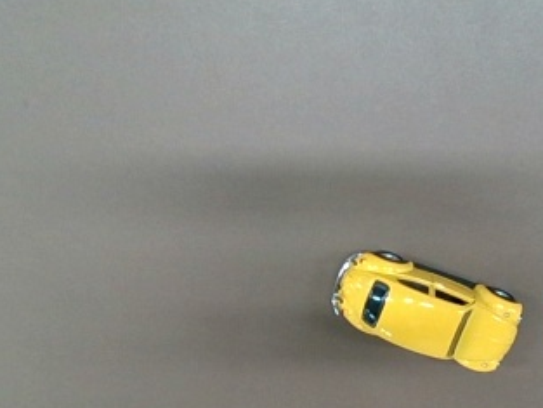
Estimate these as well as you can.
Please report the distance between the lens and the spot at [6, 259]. ~16.8 inches.
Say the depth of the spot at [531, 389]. ~15.6 inches.
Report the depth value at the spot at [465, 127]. ~14.7 inches.
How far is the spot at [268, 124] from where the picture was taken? ~15.3 inches.
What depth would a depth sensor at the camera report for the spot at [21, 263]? ~16.8 inches.
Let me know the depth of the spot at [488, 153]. ~14.7 inches.
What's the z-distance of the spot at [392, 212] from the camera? ~15.3 inches.
